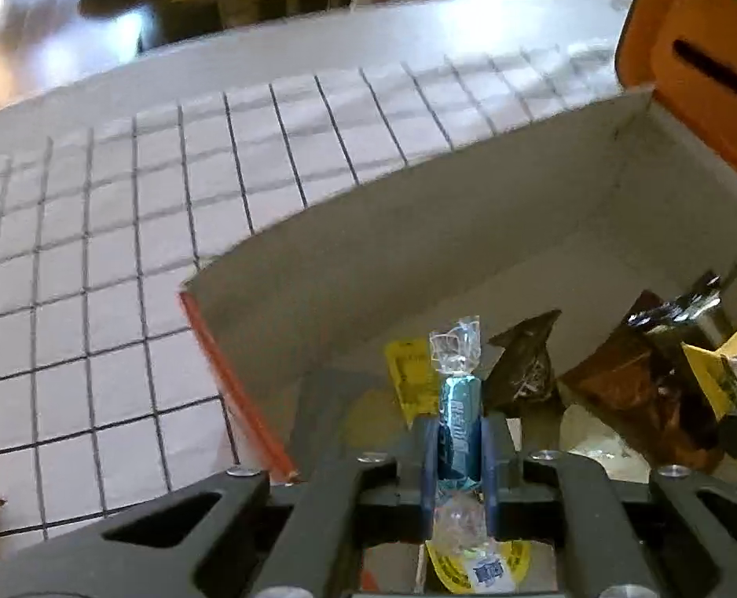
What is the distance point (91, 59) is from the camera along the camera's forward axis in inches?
74.95

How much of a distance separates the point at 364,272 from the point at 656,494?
21.1 centimetres

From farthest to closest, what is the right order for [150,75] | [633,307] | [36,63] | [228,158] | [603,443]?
1. [36,63]
2. [150,75]
3. [228,158]
4. [633,307]
5. [603,443]

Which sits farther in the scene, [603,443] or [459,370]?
[603,443]

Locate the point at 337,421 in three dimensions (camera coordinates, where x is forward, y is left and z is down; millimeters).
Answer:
(296, 17, 62)

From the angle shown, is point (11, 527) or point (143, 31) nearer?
point (11, 527)

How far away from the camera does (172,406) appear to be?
0.31m

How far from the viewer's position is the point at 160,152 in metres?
0.42

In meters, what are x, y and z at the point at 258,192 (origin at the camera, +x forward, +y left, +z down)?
(0.393, 0.076, -0.072)

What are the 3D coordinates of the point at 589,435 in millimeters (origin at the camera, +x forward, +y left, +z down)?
(262, -104, 66)

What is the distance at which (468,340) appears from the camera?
16.0cm

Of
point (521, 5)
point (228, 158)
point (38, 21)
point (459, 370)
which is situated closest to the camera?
point (459, 370)

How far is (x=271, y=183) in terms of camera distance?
39.8 centimetres

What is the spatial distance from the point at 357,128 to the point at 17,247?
268 mm

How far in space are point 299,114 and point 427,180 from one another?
214 mm

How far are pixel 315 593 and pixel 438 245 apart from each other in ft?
0.82

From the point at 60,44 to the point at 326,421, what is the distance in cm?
235.7

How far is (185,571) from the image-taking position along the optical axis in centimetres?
6.6

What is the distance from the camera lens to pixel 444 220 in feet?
0.95

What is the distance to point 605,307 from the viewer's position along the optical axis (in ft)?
1.11

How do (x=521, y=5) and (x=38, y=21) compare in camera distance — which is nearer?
(x=521, y=5)

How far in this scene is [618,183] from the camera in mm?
355

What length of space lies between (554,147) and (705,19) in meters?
0.20
